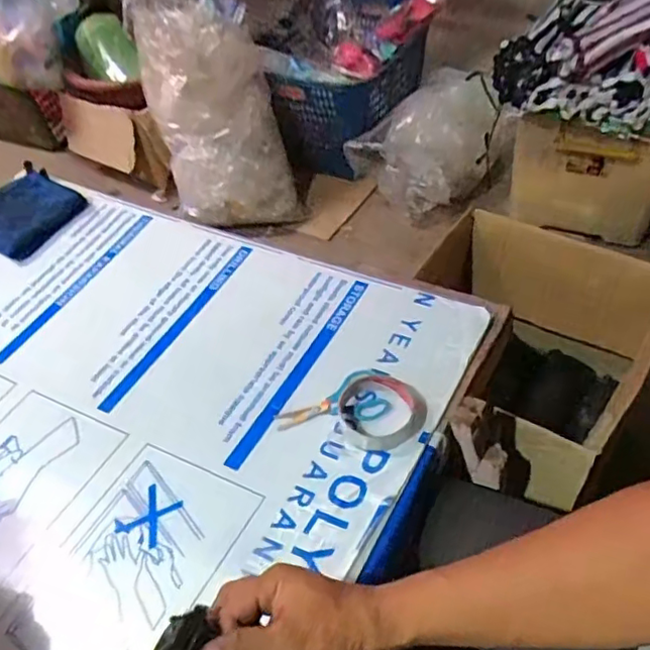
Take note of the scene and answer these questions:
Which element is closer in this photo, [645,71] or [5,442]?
[5,442]

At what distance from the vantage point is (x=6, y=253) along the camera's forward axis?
895mm

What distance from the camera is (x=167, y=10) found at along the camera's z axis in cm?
135.0

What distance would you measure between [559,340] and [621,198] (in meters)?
0.51

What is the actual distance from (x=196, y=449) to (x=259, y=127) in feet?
3.34

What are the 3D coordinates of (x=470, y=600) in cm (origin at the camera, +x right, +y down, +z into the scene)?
(8.9, 16.9, 34.9)

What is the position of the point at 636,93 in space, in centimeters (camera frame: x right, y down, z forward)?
(56.9, -42.0, 109.7)

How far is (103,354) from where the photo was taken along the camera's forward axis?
0.77 meters

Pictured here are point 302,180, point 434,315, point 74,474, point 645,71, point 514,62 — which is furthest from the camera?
point 302,180

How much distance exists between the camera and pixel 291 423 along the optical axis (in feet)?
2.14

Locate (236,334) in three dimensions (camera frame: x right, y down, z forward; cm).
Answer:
(-10.8, 1.4, 75.8)

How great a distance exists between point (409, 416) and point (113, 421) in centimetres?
33.5

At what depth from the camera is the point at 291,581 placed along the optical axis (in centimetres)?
37.7

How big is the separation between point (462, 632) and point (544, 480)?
1.385ft

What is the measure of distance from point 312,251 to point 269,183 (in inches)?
7.67

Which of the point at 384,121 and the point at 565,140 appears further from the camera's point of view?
the point at 384,121

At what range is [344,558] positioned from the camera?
20.98 inches

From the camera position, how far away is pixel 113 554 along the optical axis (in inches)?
22.92

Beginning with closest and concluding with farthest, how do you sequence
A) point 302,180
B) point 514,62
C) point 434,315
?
point 434,315, point 514,62, point 302,180

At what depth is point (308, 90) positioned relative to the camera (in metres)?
1.51

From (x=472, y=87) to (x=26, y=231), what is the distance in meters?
0.99

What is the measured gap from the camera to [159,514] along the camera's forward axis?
0.60 metres

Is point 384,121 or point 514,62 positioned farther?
point 384,121
